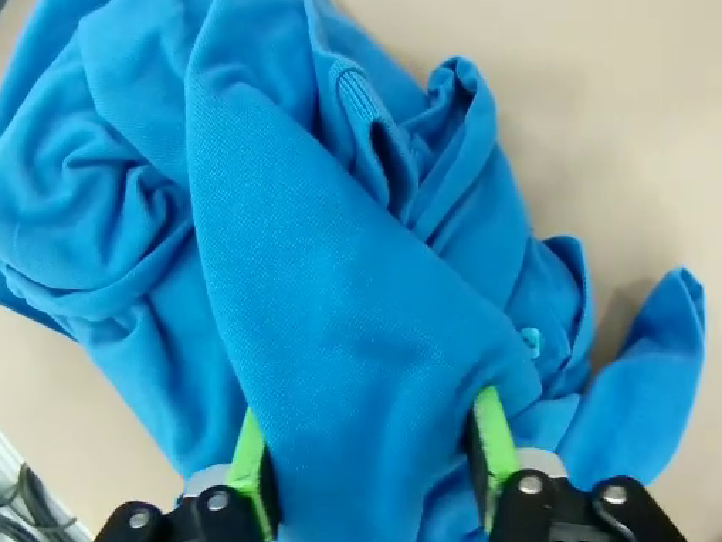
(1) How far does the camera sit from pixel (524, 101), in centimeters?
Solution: 21.4
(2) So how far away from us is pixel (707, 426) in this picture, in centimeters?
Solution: 22.1
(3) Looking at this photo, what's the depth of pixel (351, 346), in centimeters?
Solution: 12.4
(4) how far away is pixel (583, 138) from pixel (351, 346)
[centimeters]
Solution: 15.6
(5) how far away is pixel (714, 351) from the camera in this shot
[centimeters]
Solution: 21.4
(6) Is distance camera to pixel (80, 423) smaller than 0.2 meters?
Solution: no
